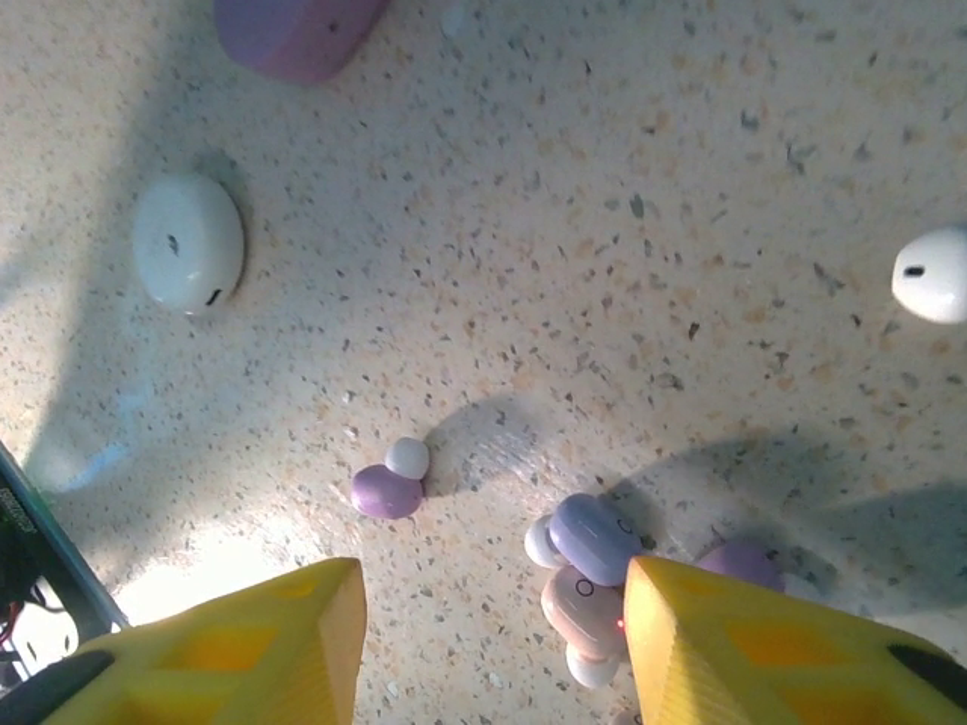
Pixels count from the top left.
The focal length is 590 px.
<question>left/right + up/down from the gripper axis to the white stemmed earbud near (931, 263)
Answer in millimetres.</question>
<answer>Right by 69mm and up by 46mm.</answer>
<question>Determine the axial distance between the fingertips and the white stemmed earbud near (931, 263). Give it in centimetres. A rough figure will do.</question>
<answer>Around 2cm.</answer>
